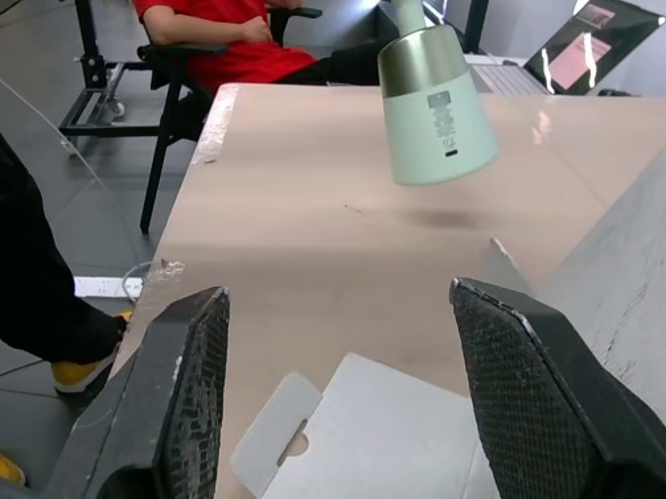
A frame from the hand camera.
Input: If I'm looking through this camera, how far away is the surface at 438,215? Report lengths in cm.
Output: Somewhere near 44 centimeters.
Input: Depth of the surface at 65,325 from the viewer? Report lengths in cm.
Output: The surface at 65,325 sits about 93 centimeters away.
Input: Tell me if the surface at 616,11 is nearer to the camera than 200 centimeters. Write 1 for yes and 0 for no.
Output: 1
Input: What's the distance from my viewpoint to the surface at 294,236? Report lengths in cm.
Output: It's roughly 40 centimeters from the lens.
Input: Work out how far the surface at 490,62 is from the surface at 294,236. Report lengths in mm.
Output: Estimated: 954 millimeters.
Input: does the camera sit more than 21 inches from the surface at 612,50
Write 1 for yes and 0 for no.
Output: 1
